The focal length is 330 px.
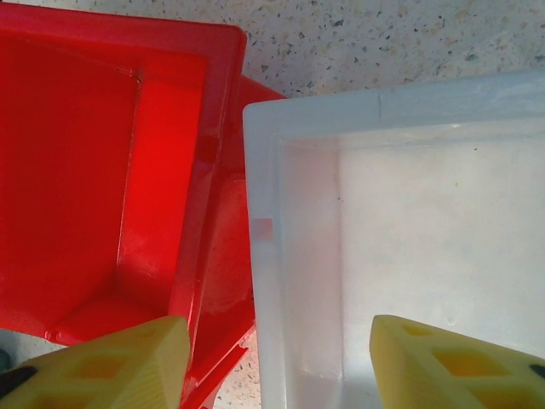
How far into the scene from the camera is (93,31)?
0.359ft

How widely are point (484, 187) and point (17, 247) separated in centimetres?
21.2

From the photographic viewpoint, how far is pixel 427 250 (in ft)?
0.495

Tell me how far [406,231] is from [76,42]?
6.05 inches

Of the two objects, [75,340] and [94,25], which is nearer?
[94,25]

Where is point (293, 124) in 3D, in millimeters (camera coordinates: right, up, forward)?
(5, 22, 90)

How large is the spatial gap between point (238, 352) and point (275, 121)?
0.429 feet

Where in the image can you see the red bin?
[103, 170]

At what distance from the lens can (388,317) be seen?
0.086 metres

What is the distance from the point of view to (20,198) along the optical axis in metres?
0.152

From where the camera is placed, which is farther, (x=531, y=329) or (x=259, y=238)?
(x=531, y=329)

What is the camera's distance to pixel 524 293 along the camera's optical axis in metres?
0.138

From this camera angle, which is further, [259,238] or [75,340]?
[75,340]

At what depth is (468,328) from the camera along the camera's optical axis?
5.84 inches

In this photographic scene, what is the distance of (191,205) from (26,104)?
101mm

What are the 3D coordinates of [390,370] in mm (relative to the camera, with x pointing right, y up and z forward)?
(28, -39, 79)

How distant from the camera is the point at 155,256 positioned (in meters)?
0.208

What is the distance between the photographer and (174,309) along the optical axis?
0.111m
